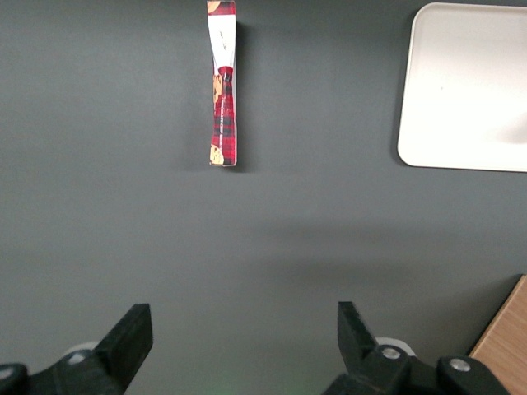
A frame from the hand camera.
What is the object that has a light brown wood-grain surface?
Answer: It appears to be a wooden board or block, only partly in view.
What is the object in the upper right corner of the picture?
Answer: A shallow white tray
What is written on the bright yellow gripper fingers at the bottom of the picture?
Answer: The gripper fingers are black, not yellow, and no writing is visible on them.
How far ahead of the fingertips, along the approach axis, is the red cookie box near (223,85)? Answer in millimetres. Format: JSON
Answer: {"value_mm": 330}
